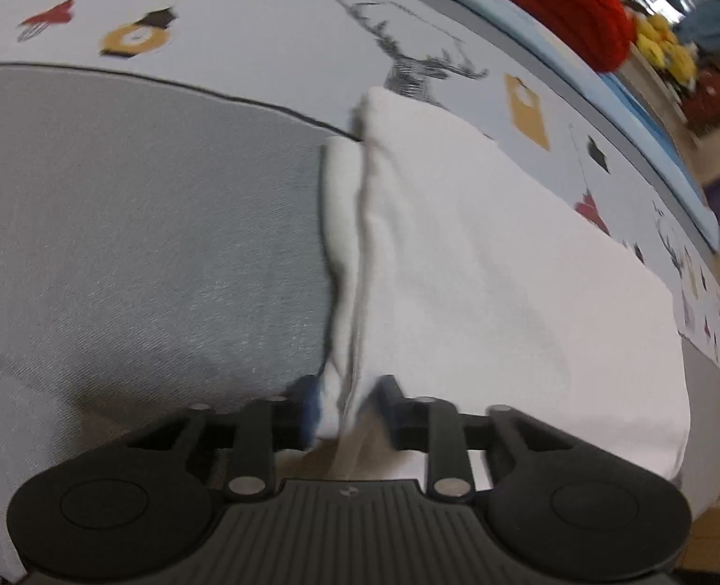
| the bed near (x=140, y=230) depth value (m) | 0.15 |
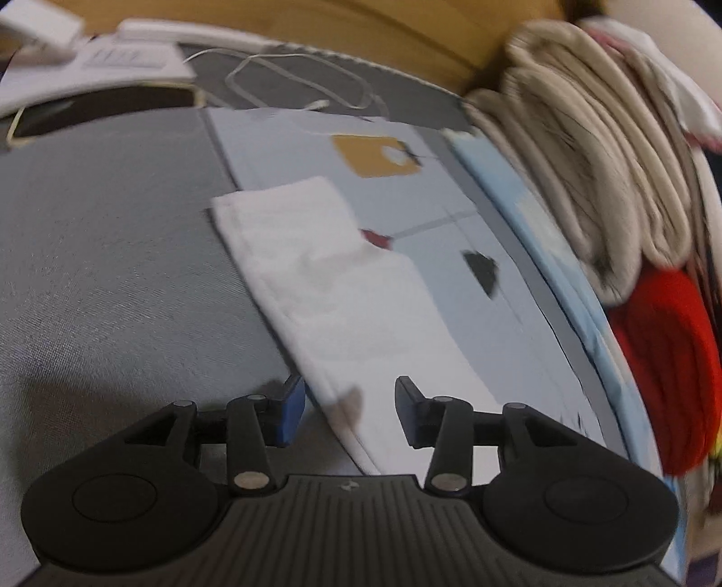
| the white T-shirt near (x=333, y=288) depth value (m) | 0.23 |
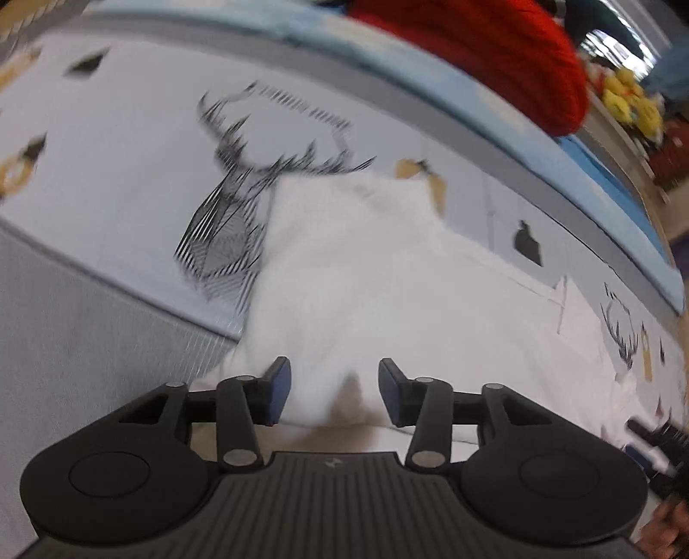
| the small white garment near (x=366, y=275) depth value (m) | 0.25 |
